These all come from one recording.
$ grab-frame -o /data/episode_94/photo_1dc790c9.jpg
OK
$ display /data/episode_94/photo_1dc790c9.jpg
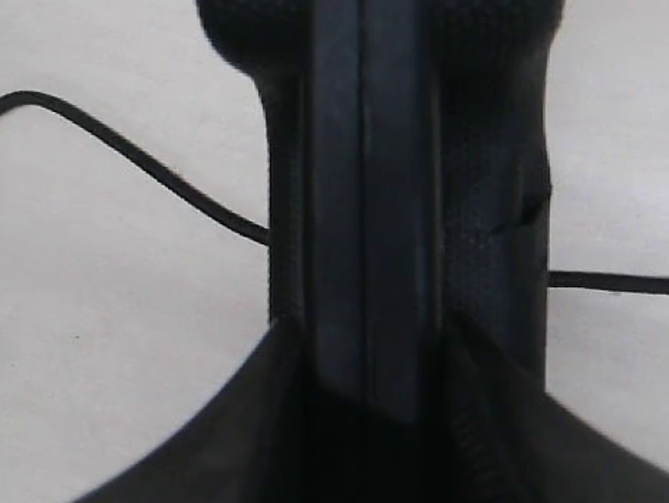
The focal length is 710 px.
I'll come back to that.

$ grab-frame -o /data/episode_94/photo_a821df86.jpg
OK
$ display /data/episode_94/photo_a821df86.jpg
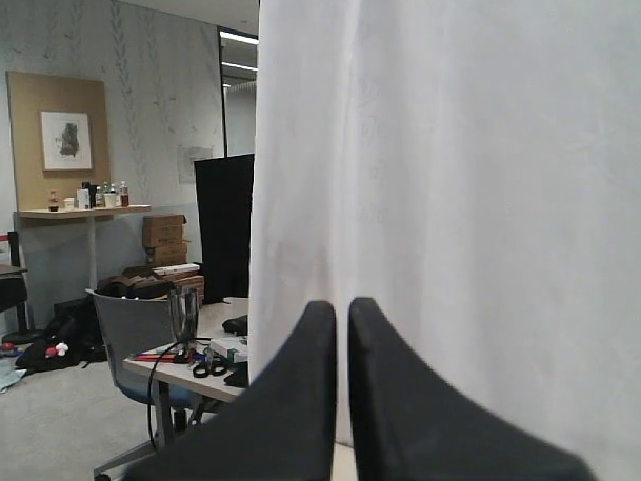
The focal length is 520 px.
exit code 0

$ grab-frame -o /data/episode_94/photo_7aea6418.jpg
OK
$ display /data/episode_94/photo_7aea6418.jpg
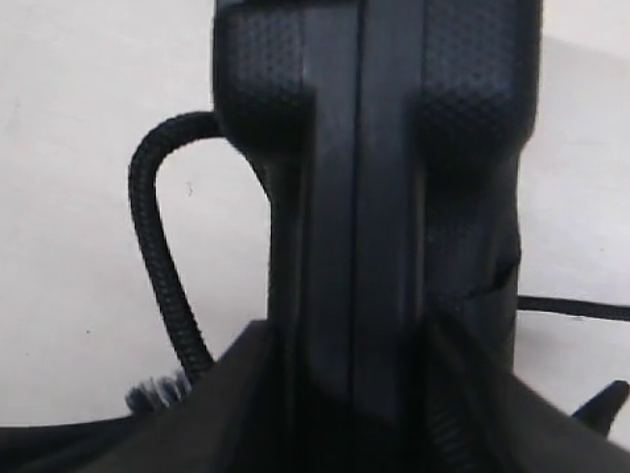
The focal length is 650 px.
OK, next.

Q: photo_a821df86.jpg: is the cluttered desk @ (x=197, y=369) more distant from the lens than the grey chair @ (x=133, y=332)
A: nope
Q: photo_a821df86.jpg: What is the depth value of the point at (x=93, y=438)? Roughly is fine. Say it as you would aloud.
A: two thousand seven hundred fifteen millimetres
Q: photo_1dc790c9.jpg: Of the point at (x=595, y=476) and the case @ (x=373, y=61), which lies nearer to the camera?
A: the point at (x=595, y=476)
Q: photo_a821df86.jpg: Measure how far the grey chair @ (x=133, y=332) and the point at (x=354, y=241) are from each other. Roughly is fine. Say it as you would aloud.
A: one thousand two hundred eighty-three millimetres
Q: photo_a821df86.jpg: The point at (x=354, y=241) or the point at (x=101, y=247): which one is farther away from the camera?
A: the point at (x=101, y=247)
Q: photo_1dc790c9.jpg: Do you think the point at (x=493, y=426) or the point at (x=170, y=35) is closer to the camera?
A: the point at (x=493, y=426)
